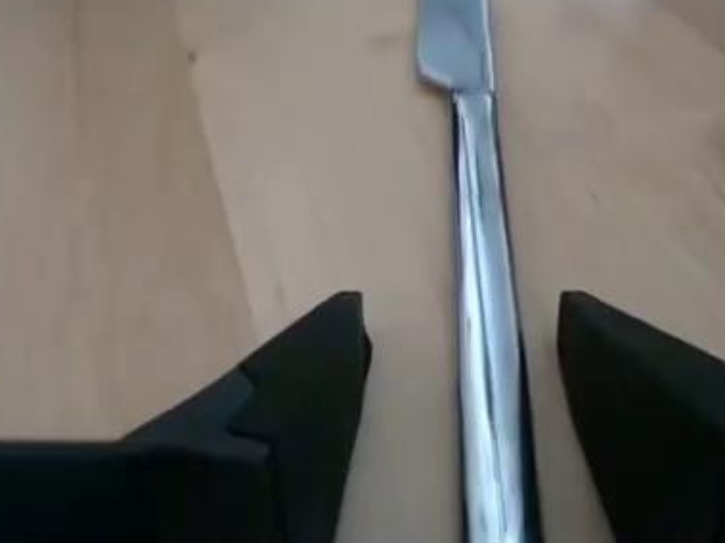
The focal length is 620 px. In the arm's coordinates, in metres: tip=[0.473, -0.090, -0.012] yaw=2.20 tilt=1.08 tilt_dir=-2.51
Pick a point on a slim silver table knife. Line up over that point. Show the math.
Slim silver table knife: at (454, 23)
Where the gripper would land: (464, 309)
Gap right in the picture ≈ 0.002 m
Gap up in the picture ≈ 0.080 m
Picture right, in the arm's axes = (cos(yaw), sin(yaw)) = (cos(2.20), sin(2.20)) = (-0.589, 0.808)
Picture up, in the arm's axes = (-sin(yaw), cos(yaw)) = (-0.808, -0.589)
Move = gap right × picture right + gap up × picture up = 0.002 × (-0.589, 0.808) + 0.080 × (-0.808, -0.589) = (-0.066, -0.046) m
Target = tip + move = (0.473, -0.090) + (-0.066, -0.046) = (0.407, -0.136) m
Length of the move = √((-0.066)² + (-0.046)²) = 0.080 m
Lined up already (within 0.02 m)? 0.080 ≥ 0.02, so no
